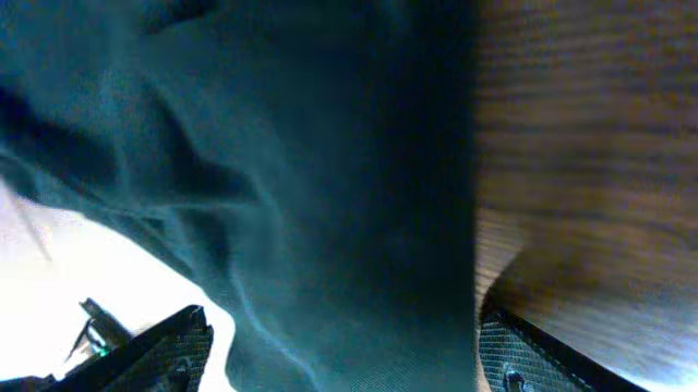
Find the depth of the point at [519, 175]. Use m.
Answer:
0.077m.
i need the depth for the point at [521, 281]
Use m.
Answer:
0.087m.
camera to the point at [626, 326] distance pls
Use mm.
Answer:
75mm.
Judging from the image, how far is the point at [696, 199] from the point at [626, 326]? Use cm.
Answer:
3.2cm.
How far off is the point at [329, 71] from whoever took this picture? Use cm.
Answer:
8.9cm.
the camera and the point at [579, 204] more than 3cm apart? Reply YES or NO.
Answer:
YES.
